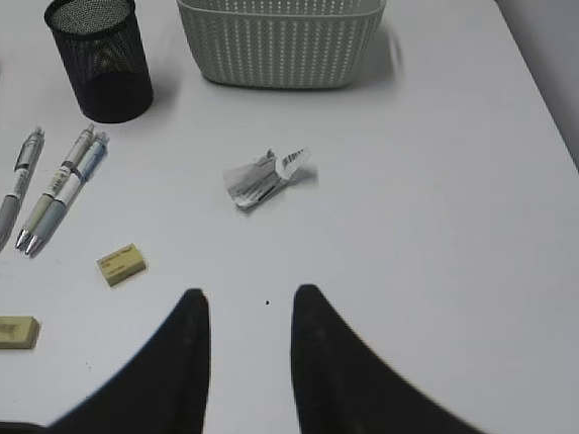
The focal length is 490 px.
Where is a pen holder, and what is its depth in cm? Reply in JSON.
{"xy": [97, 37], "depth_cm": 42.3}
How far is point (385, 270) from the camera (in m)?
0.381
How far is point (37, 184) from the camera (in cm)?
44.3
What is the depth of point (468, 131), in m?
0.471
